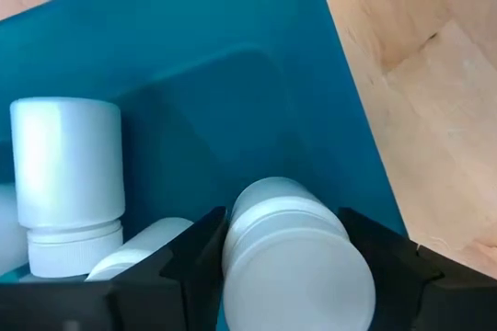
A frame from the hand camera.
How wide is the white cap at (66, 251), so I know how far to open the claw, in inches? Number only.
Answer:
0.7
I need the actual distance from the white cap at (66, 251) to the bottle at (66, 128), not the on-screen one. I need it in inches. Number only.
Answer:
1.9
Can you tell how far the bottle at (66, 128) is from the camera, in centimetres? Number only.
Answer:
11.1
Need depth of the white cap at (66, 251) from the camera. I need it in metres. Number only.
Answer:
0.113
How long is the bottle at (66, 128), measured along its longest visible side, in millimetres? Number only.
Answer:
68
